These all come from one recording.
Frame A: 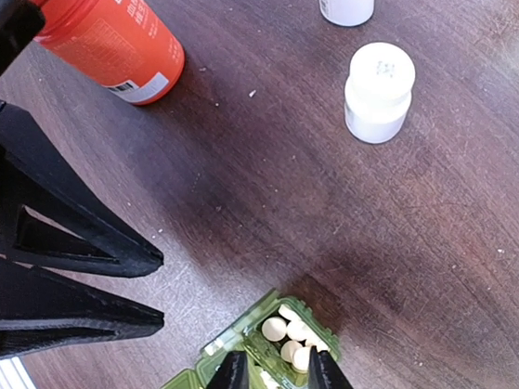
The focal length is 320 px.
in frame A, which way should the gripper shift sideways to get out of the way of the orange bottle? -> right
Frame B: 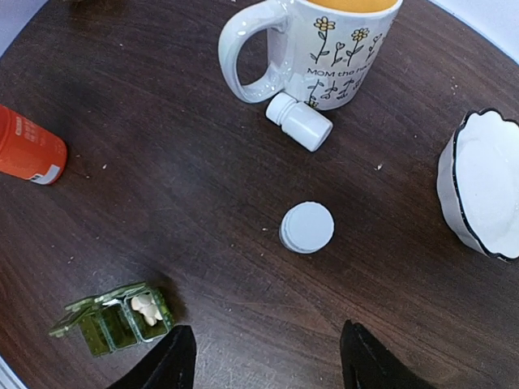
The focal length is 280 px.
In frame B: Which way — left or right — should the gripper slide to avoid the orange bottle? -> right
